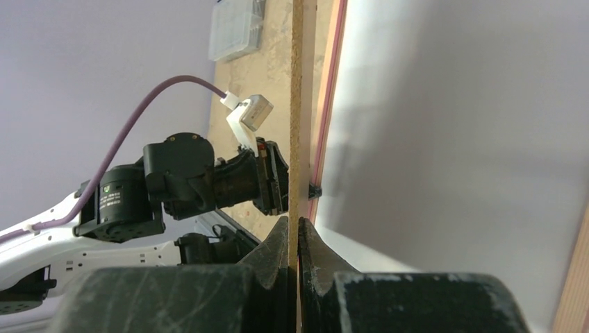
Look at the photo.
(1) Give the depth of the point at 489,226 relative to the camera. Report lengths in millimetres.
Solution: 279mm
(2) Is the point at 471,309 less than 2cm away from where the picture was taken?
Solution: No
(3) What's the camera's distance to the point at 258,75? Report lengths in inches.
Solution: 25.3in
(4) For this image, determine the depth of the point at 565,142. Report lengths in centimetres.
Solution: 23.8cm
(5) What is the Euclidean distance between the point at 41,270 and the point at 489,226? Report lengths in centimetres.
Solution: 57.3cm
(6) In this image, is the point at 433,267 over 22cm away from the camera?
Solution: Yes
